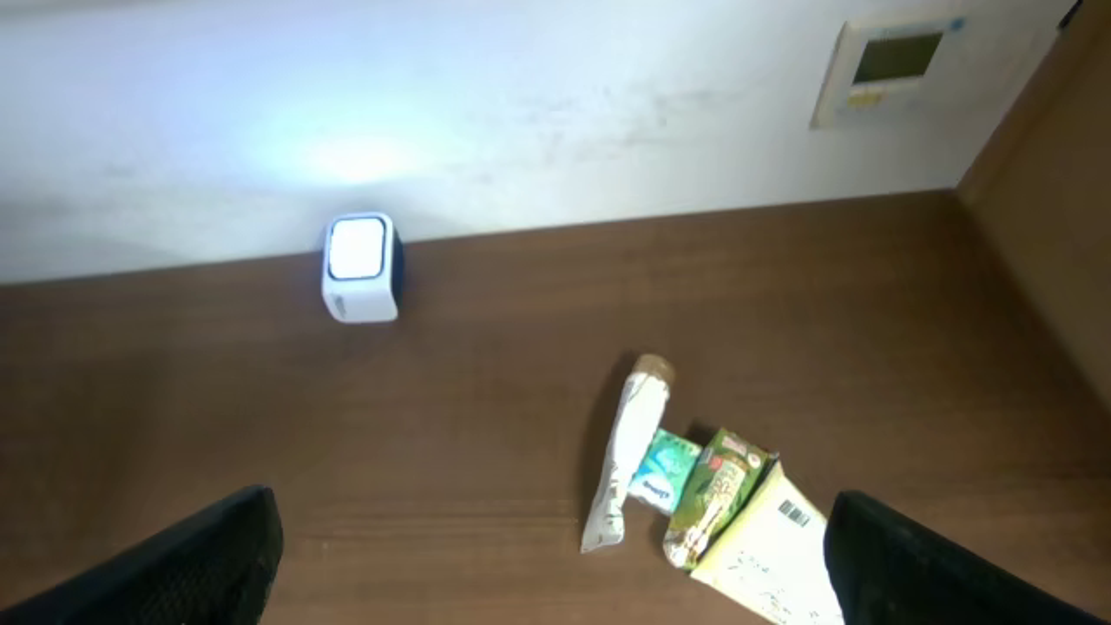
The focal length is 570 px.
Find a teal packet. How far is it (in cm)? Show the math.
Pixel: (669, 460)
Opposite edges: (649, 503), (681, 438)
Apparent size = √((681 − 649)² + (503 − 438)²) = 72 px
Real size ≈ 7.4 cm
Depth = focal length × real size / apparent size = 570 × 7.4 / 72 = 58.6 cm
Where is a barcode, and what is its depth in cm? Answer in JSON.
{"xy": [788, 509], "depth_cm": 50.4}
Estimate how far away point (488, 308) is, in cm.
74.7
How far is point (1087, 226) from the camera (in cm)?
61.2
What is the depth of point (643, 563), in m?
0.546
